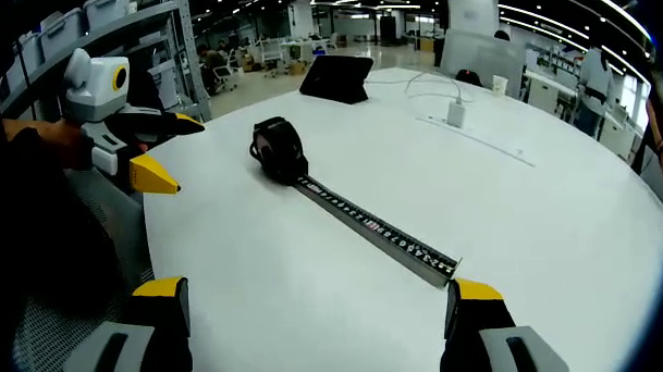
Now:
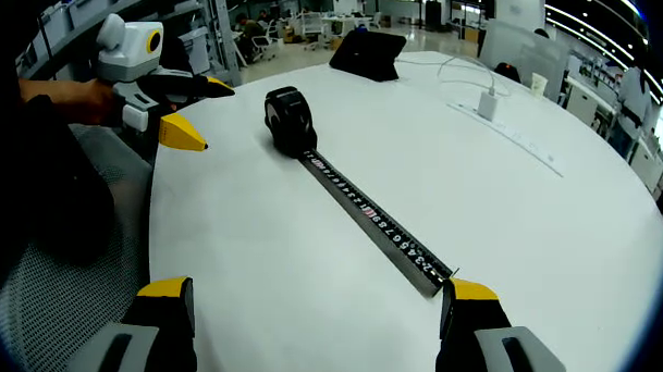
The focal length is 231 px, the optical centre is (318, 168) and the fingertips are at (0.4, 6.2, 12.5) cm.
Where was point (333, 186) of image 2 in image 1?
[333, 207]
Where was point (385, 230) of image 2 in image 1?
[391, 238]
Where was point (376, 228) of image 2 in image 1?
[382, 239]
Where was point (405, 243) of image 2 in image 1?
[410, 246]
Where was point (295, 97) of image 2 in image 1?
[286, 127]
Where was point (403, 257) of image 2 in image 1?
[412, 258]
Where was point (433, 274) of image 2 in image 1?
[441, 267]
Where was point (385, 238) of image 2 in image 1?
[393, 246]
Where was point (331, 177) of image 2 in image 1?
[329, 199]
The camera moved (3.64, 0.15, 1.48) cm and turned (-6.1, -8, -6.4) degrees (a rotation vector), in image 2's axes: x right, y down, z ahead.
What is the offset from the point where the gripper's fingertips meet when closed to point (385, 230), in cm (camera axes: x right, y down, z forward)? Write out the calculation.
Match in image 1: (391, 238)
Lens distortion: small
Without the rotation = (391, 238) rotated by (6.1, 8, 6.4) degrees = (418, 224)
Parallax in x = 418 - 385 = 33 px
Pixels from centre = 418 - 318 = 100 px
Depth = (focal length × move right - pixels from centre × move ahead) / parallax = (231 × 3.64 - 100 × 1.48) / 33 = (840.84 - 148) / 33 = 692.84 / 33 = 21.0 cm
Right of the camera ≈ 6.5 cm
Down from the camera ≈ 5.9 cm
From the fingertips = (right, down, depth) - fingertips = (6.5, 5.9, 21.0) - (0.4, 6.2, 12.5) = (6.1, -0.3, 8.5) cm
Between the fingers? no
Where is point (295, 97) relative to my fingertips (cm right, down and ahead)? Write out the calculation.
Match in image 1: (286, 127)
Lens distortion: small
Without the rotation = (286, 127) rotated by (6.1, 8, 6.4) degrees = (324, 100)
Parallax in x = 324 - 295 = 29 px
Pixels from centre = 324 - 318 = 6 px
Depth = (focal length × move right - pixels from centre × move ahead) / parallax = (231 × 3.64 - 6 × 1.48) / 29 = (840.84 - 8.88) / 29 = 831.96 / 29 = 28.7 cm
Right of the camera ≈ -2.9 cm
Down from the camera ≈ -9.2 cm
From the fingertips = (right, down, depth) - fingertips = (-2.9, -9.2, 28.7) - (0.4, 6.2, 12.5) = (-3.3, -15.4, 16.2) cm
Between the fingers? no
